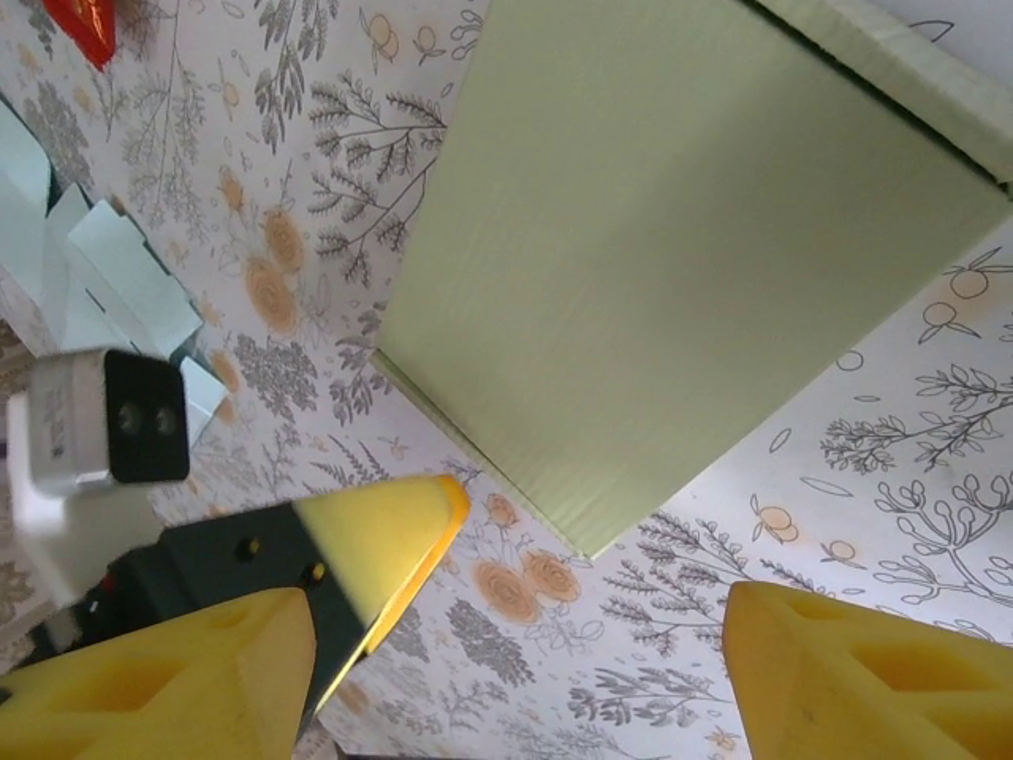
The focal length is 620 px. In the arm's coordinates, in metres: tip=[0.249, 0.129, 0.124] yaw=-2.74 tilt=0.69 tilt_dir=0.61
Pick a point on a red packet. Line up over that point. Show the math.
Red packet: at (100, 35)
Where the gripper would land: (705, 407)
Error right in the image ≈ -0.284 m
Error up in the image ≈ 0.067 m
Image right, in the arm's axes = (cos(yaw), sin(yaw)) = (cos(-2.74), sin(-2.74)) = (-0.920, -0.391)
Image up, in the arm's axes = (-sin(yaw), cos(yaw)) = (0.391, -0.920)
Move = error right × image right + error up × image up = -0.284 × (-0.920, -0.391) + 0.067 × (0.391, -0.920) = (0.287, 0.049) m
New position = tip + move = (0.249, 0.129) + (0.287, 0.049) = (0.536, 0.178) m
Distance to move = √(0.287² + 0.049²) = 0.291 m
Lined up before moving (within 0.02 m)? 0.291 ≥ 0.02, so no
